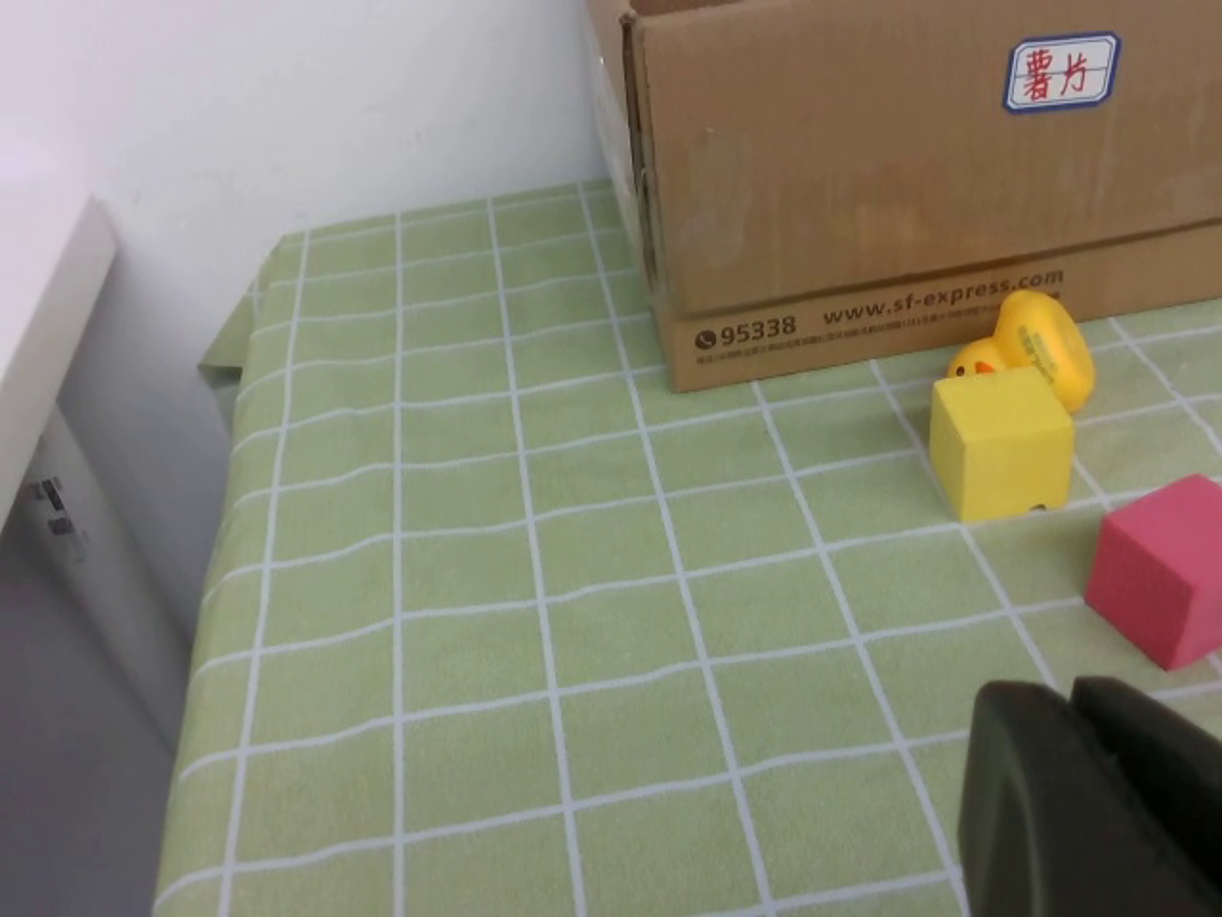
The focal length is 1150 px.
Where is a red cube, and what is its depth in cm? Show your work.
Position in the image: (1156, 574)
Endpoints: (1153, 493), (1153, 660)
Size in pixels = 660 − 493 = 167 px
Physical size ≈ 5.0 cm
Depth = focal length × physical size / size in pixels = 1150 × 5.0 / 167 = 34.4 cm
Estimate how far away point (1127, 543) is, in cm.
34.2
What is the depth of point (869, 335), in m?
0.468
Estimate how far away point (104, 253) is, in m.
0.613
